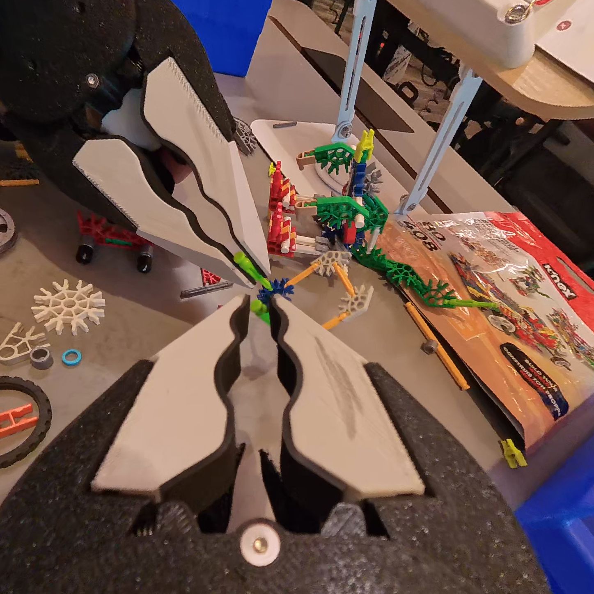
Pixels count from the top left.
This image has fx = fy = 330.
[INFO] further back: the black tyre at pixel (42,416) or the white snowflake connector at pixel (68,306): white snowflake connector
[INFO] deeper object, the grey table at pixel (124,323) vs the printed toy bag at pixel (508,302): printed toy bag
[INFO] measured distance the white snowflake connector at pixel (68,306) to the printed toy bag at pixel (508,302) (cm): 40.2
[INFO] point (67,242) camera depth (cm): 21.6
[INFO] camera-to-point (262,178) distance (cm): 35.7
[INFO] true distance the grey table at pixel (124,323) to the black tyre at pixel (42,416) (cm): 6.9
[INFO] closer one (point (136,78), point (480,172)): point (136,78)
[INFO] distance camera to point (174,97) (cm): 15.0
